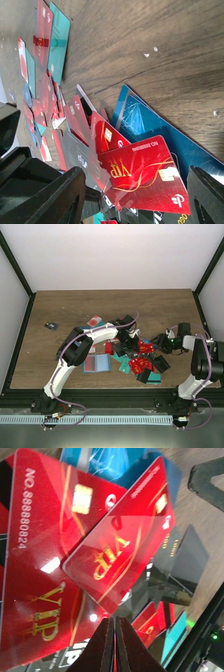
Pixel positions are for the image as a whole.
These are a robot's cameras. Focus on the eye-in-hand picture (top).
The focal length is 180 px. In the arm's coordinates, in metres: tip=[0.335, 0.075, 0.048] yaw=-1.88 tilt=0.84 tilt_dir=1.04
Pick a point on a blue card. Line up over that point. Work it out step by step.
Blue card: pixel (171, 140)
Going straight down, the gripper lands at: (171, 158)
Gap right in the picture: about -0.004 m
Gap up in the picture: about 0.010 m
Picture right, in the arm's axes = (cos(yaw), sin(yaw)) = (cos(-1.88), sin(-1.88)) = (-0.304, -0.953)
Picture up, in the arm's axes = (-sin(yaw), cos(yaw)) = (0.953, -0.304)
Move = gap right * picture right + gap up * picture up = -0.004 * (-0.304, -0.953) + 0.010 * (0.953, -0.304) = (0.011, 0.001) m
New position = tip + move = (0.335, 0.075) + (0.011, 0.001) = (0.346, 0.076) m
Length of the move = sqrt(0.011^2 + 0.001^2) = 0.011 m
Lined up before moving (within 0.02 m)? 0.011 < 0.02, so yes
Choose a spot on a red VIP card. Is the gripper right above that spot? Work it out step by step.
Red VIP card: pixel (139, 175)
Going straight down, the gripper lands at: (171, 158)
Gap right in the picture: about -0.028 m
Gap up in the picture: about -0.026 m
Picture right, in the arm's axes = (cos(yaw), sin(yaw)) = (cos(-1.88), sin(-1.88)) = (-0.304, -0.953)
Picture up, in the arm's axes = (-sin(yaw), cos(yaw)) = (0.953, -0.304)
Move = gap right * picture right + gap up * picture up = -0.028 * (-0.304, -0.953) + (-0.026) * (0.953, -0.304) = (-0.016, 0.035) m
New position = tip + move = (0.335, 0.075) + (-0.016, 0.035) = (0.319, 0.110) m
Length of the move = sqrt((-0.016)^2 + 0.035^2) = 0.038 m
Lined up (within 0.02 m)? 0.038 >= 0.02, so no
